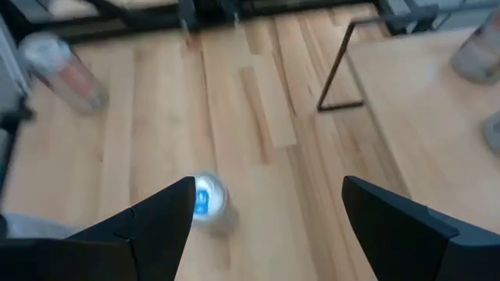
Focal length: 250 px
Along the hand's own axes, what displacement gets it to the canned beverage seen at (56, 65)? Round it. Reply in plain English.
28 centimetres left, 3 centimetres up and 28 centimetres forward in the gripper frame.
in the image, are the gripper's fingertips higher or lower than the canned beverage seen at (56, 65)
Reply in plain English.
The gripper's fingertips are lower in the image.
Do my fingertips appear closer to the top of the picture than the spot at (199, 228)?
Yes.
